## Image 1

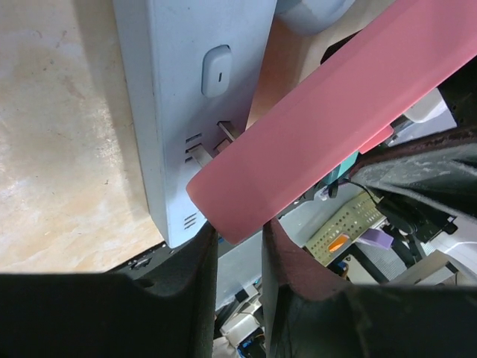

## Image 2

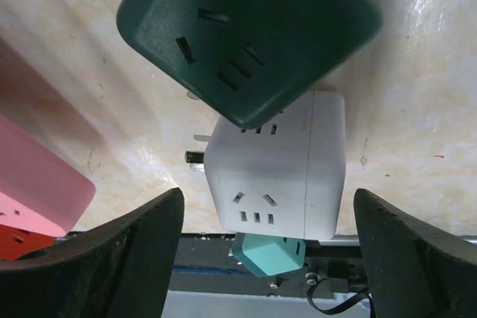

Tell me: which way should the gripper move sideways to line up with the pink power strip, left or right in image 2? Left
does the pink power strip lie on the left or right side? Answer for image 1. Right
